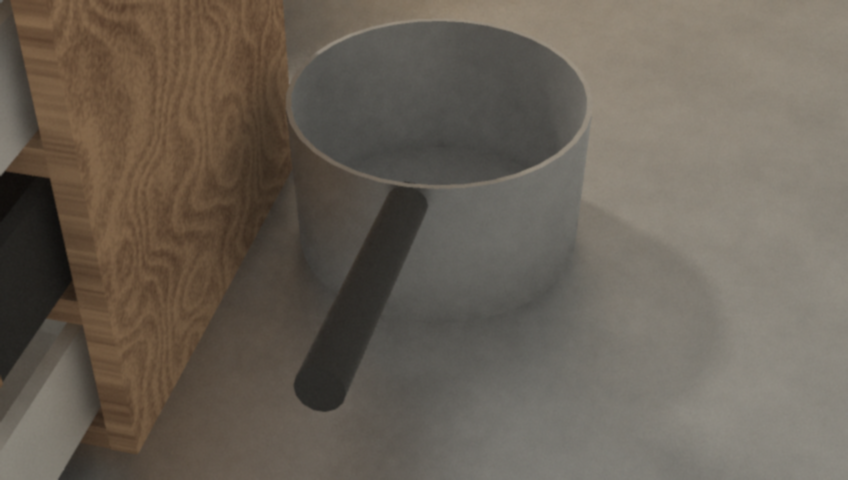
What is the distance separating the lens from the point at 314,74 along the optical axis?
0.77 metres

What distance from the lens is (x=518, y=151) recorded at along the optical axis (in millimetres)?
837

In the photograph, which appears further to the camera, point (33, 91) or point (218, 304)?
point (218, 304)

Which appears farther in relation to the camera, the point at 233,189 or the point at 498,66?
the point at 498,66

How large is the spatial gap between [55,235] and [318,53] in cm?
23.5

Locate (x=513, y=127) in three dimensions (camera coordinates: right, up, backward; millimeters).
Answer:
(56, 70, -829)

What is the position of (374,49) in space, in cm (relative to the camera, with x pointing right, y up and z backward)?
(-3.0, 11.5, -80.3)

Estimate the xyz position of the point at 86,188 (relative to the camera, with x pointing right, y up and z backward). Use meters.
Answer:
(-0.142, 0.022, -0.559)

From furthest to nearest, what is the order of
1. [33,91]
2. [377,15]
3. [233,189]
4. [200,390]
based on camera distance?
1. [377,15]
2. [233,189]
3. [200,390]
4. [33,91]

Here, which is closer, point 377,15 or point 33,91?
point 33,91

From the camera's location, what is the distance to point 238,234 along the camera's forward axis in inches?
29.97

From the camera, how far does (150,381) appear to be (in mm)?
663

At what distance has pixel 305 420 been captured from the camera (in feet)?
2.23

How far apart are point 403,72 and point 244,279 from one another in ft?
0.54

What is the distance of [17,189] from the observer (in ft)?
2.17

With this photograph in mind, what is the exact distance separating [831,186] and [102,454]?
0.47 m

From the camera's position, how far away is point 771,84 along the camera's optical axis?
92.1 cm

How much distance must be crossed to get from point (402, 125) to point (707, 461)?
0.992 feet

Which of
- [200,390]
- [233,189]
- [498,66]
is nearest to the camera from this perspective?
[200,390]

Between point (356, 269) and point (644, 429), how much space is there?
0.18 m

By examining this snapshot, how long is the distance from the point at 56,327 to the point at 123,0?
210 mm

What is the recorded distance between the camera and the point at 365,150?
33.14 inches

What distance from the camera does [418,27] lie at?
0.80 m
